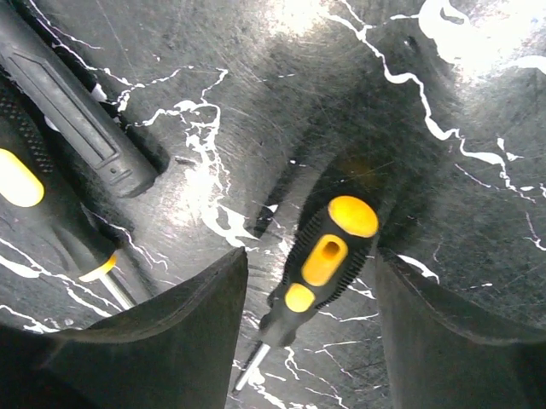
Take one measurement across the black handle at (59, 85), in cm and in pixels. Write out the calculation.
Physical size ≈ 1.6 cm
Edges: (36, 106), (73, 74)
Size in pixels = sqrt((73 - 36)^2 + (106 - 74)^2) = 49 px
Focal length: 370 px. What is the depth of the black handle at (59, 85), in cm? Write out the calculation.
Distance from the camera = focal length * physical size / size in pixels = 370 * 1.6 / 49 = 12.1 cm
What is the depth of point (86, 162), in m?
0.148
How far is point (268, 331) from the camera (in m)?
0.156
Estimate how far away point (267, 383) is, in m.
0.211
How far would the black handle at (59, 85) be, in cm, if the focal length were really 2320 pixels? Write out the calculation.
Distance from the camera = focal length * physical size / size in pixels = 2320 * 1.6 / 49 = 75.8 cm
